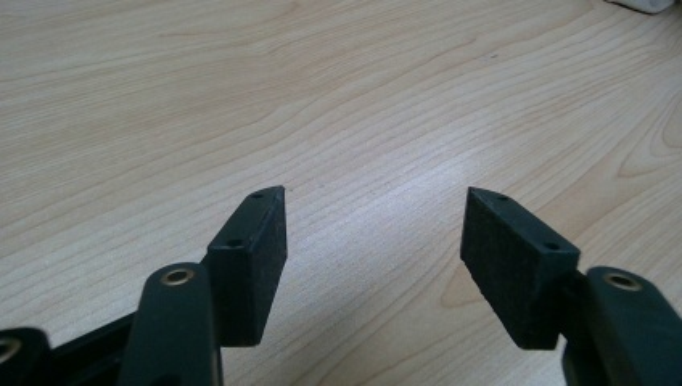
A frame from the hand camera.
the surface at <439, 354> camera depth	5.0 in.
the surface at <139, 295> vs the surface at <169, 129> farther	The surface at <169, 129>.
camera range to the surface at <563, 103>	8.4 in.
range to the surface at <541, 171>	7.1 in.
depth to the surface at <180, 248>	5.7 in.
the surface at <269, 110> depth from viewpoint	7.5 in.
